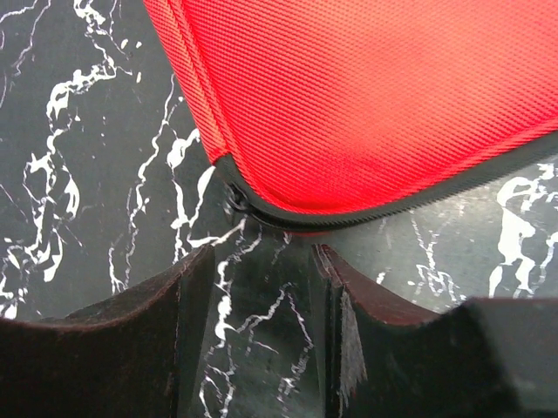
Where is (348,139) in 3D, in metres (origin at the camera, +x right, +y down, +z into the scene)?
(0.025, -0.026, 0.124)

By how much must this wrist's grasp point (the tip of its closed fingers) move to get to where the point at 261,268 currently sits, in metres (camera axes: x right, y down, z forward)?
(-0.004, 0.020, 0.077)

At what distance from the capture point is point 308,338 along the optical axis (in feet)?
0.72

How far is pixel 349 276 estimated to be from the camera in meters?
0.10

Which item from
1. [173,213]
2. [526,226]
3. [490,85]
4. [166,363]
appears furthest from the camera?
[173,213]

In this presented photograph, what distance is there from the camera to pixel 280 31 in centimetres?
12.9

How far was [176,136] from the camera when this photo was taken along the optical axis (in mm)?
238

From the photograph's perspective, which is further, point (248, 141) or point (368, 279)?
point (248, 141)

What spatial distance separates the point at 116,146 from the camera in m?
0.25

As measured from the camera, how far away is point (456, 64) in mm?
117

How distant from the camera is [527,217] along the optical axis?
7.87 inches

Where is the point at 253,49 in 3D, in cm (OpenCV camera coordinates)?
(-1.0, -6.3, 13.1)

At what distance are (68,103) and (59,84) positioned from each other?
16mm

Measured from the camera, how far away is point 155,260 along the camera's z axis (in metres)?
0.24

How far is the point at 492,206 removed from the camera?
203 mm

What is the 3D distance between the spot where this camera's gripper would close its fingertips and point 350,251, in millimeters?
86

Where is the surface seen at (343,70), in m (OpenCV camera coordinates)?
(0.023, -0.052, 0.125)

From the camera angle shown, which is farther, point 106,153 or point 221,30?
point 106,153

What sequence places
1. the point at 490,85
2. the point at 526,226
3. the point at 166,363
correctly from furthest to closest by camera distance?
the point at 526,226 → the point at 490,85 → the point at 166,363

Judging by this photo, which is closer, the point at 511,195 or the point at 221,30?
the point at 221,30

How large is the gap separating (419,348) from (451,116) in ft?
0.31

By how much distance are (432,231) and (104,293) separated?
228mm

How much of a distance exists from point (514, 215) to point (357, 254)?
95mm

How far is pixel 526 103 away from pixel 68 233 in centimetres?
28.1

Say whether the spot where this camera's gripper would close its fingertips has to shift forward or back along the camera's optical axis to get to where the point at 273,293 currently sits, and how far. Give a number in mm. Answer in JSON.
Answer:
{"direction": "forward", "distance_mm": 75}

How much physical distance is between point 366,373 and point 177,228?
194 millimetres

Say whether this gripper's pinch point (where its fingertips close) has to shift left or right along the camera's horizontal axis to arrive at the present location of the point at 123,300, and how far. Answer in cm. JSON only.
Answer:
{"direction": "left", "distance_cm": 3.0}
